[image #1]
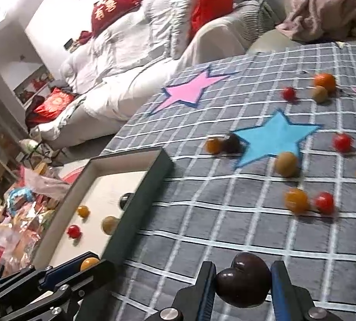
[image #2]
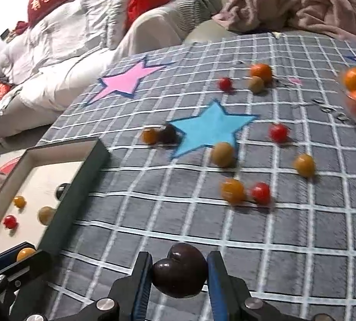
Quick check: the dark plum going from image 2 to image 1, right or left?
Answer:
Right
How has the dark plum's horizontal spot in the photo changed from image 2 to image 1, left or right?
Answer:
Right
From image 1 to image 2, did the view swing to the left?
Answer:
No
